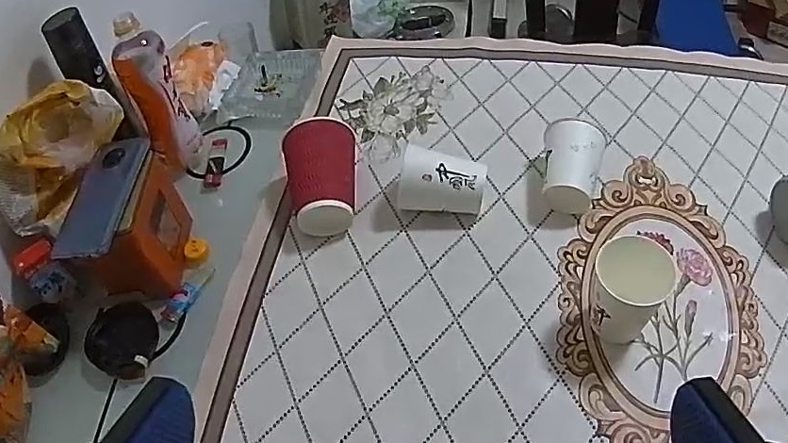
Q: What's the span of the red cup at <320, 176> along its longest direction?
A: roughly 13.2 cm
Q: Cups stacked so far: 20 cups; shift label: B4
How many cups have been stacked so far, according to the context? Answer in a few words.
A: 20 cups
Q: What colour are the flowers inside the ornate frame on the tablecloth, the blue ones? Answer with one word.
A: Pink
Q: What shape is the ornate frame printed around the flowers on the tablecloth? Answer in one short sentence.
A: The printed frame is oval.
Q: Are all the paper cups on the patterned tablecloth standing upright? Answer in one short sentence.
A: No, at least one of them is lying on its side.
